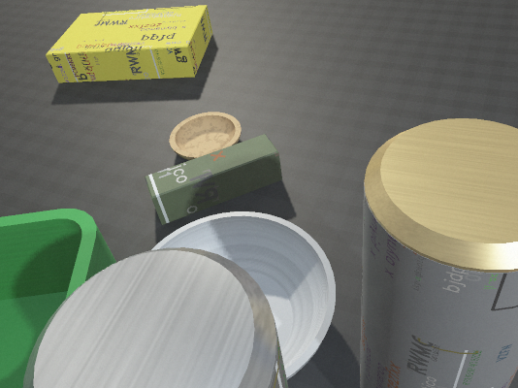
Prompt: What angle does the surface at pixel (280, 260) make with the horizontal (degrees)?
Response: 46°.

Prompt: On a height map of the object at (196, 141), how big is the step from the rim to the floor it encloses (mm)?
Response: 9 mm.

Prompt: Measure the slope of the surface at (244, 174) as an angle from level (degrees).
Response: 90°.

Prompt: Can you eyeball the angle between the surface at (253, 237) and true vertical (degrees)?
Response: 36°.

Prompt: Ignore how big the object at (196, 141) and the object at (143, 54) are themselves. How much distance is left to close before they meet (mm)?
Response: 74 mm.

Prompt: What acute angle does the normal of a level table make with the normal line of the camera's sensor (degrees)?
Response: 45°.

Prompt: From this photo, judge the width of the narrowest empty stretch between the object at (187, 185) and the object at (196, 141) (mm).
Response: 13 mm.

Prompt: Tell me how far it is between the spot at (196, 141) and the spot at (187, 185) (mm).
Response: 74 mm.

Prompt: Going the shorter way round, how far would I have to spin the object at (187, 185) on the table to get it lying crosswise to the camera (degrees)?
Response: 22°.

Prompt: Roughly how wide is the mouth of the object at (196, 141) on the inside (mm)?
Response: 44 mm.

